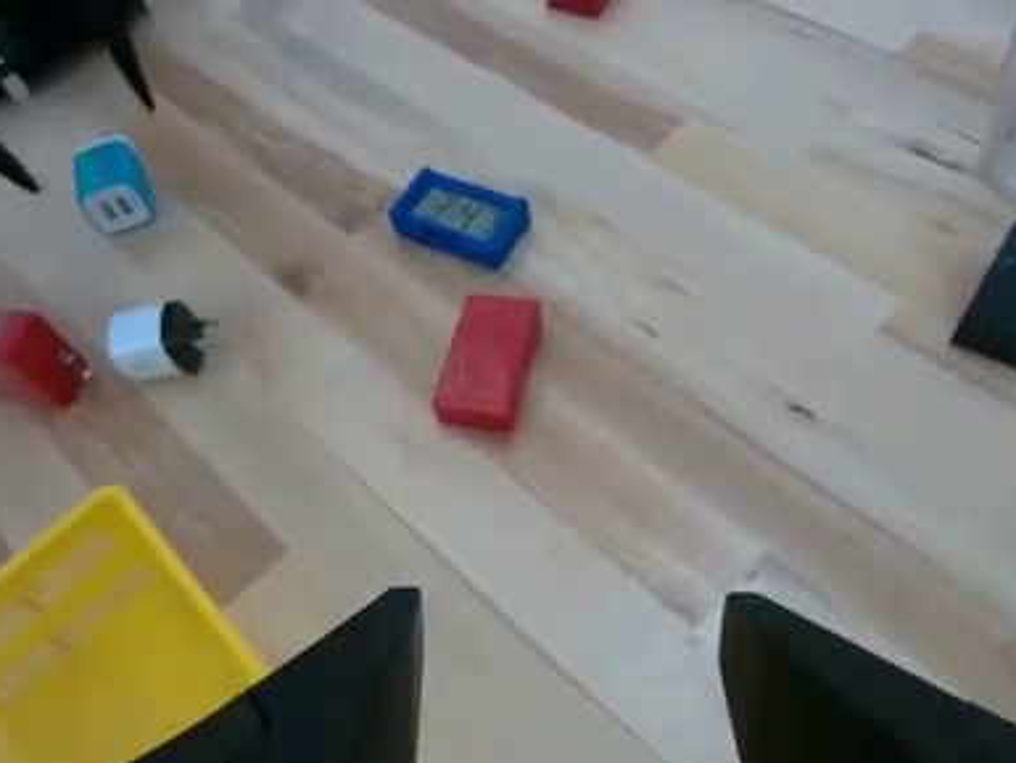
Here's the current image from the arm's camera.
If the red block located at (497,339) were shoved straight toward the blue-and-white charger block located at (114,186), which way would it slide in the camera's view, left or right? left
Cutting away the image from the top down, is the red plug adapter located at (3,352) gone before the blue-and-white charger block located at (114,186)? no
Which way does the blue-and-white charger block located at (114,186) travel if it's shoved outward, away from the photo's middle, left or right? left
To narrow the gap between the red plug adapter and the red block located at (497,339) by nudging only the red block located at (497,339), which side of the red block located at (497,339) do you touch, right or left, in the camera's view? right
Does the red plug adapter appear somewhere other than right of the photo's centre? yes
